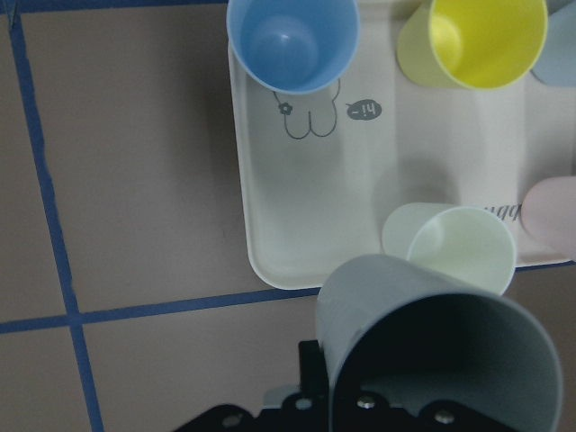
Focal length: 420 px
[request] I'd like the distance from the camera to the surface at (x=172, y=257). Measure in cm.
[reply] 34.2 centimetres
[request] distance from the surface at (x=372, y=150) to the surface at (x=172, y=257) (cm)?
[reply] 18.6 centimetres
[request] What's the distance to the surface at (x=22, y=401) from the camera position (cm)?
[reply] 35.3 centimetres
